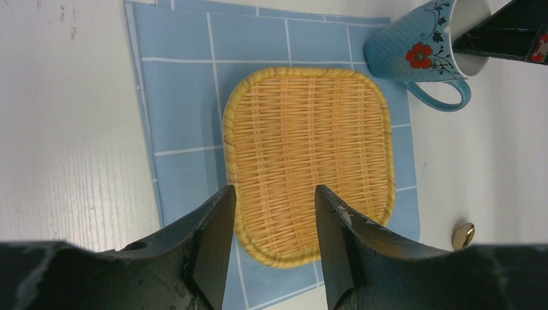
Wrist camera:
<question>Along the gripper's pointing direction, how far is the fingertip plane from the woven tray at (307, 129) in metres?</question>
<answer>0.132 m ahead.</answer>
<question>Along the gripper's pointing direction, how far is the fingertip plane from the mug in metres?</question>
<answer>0.170 m ahead.</answer>
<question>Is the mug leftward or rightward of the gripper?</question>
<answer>Right.</answer>
